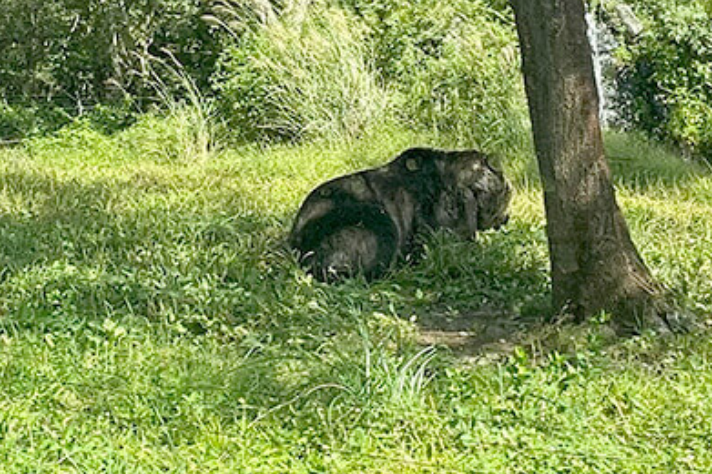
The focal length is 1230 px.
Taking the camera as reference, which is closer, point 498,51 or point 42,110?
point 498,51

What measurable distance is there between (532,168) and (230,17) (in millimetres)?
6193

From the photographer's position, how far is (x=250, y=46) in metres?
12.4

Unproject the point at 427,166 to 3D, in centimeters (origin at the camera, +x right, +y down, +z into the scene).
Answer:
(40, -40, 688)

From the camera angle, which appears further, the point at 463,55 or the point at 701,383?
the point at 463,55

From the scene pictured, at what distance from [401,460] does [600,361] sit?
42.6 inches

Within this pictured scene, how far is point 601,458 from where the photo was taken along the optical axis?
352 cm

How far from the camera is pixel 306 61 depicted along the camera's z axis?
1179 centimetres

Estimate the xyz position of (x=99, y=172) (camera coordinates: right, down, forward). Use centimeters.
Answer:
(-219, -56, 1058)

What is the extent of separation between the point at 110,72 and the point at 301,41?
5.29 metres

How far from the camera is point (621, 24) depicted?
11.9m

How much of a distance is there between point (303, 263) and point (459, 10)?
269 inches

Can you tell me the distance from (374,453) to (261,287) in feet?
7.01

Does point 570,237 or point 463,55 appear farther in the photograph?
point 463,55

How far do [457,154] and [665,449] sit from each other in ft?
11.8

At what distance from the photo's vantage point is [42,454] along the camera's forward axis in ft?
12.0

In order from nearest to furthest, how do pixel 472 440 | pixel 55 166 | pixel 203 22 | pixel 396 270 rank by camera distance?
1. pixel 472 440
2. pixel 396 270
3. pixel 55 166
4. pixel 203 22

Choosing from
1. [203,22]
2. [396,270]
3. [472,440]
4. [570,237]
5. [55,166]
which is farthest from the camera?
[203,22]

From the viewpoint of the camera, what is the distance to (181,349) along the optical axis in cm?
472

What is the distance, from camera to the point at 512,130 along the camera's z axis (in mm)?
10266

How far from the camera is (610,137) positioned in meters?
10.8

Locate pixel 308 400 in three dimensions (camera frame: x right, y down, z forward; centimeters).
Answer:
(-16, 54, 411)

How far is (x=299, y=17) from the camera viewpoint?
12.6 metres
